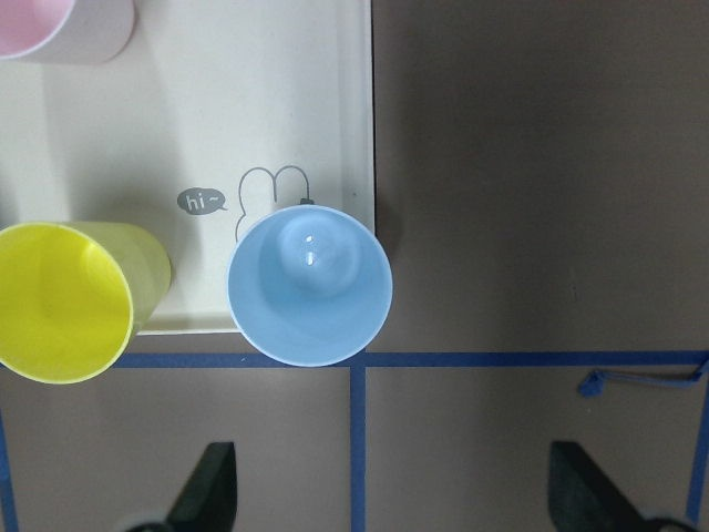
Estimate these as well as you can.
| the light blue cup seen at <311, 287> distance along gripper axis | 134 mm |
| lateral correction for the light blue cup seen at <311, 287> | left |
